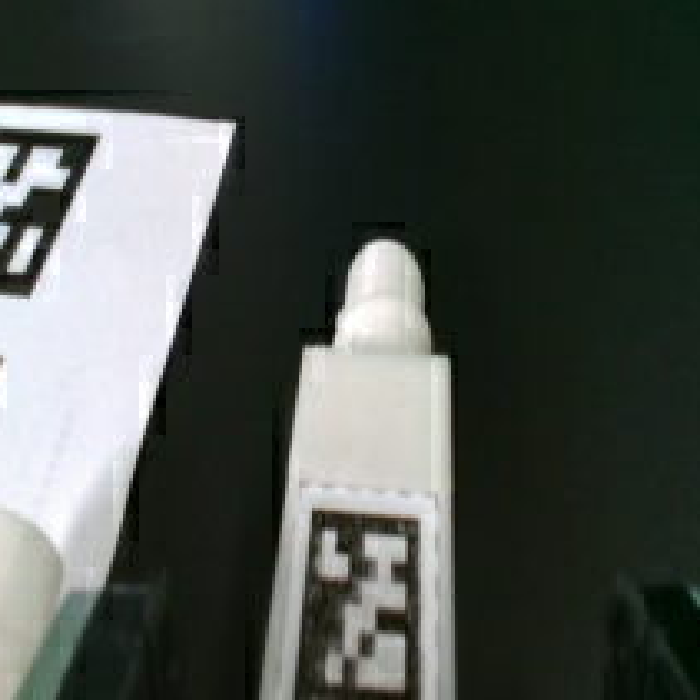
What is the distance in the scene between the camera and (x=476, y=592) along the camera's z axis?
0.389 feet

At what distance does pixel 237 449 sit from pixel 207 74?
108mm

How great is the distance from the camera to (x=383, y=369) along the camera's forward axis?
105mm

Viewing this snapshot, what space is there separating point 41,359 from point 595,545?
152 millimetres

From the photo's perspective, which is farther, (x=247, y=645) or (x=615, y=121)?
(x=615, y=121)

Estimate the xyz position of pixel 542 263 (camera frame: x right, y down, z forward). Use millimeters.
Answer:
(58, -15, 158)

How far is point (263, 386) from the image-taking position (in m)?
0.14

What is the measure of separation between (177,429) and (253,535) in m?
0.03

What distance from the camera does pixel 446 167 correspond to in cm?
17.9

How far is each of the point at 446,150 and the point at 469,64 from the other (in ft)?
0.11

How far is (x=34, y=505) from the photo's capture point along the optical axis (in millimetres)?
134

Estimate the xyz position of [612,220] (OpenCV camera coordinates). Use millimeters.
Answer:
(82, -23, 164)

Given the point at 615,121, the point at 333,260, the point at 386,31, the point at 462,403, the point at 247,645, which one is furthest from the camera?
the point at 386,31

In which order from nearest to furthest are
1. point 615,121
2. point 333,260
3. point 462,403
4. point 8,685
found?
1. point 8,685
2. point 462,403
3. point 333,260
4. point 615,121

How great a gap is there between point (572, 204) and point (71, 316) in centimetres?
15.7

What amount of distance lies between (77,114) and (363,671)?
0.18m

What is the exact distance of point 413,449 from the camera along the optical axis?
97 millimetres

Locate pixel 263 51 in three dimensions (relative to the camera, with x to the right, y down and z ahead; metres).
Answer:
(-0.035, -0.068, 0.214)

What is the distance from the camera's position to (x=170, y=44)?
0.22m

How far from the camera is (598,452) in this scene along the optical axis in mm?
131

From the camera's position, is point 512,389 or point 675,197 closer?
point 512,389

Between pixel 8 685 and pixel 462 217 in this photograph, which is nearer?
pixel 8 685

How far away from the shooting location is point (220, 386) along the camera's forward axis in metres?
0.15
